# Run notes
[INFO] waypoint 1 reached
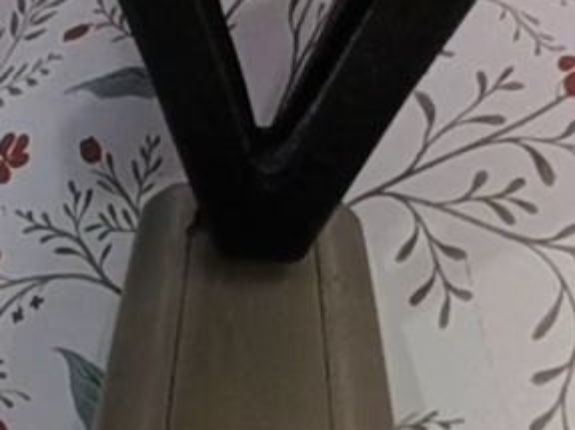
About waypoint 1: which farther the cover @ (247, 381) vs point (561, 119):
point (561, 119)
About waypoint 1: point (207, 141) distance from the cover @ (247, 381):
0.038 metres
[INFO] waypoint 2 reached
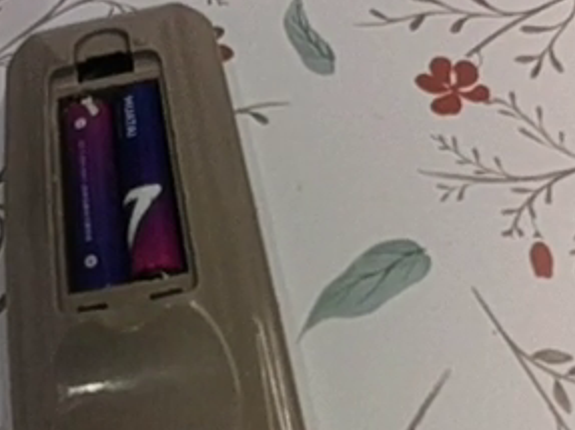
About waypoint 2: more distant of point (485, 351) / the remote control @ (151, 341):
point (485, 351)
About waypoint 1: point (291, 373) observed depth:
0.101 metres
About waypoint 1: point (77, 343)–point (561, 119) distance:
0.136 metres
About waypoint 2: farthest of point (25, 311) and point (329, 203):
point (329, 203)
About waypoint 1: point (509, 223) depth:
0.156 metres
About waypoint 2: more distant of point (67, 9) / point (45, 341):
point (67, 9)
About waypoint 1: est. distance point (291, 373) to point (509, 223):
0.078 metres
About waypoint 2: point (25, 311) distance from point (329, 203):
0.066 metres
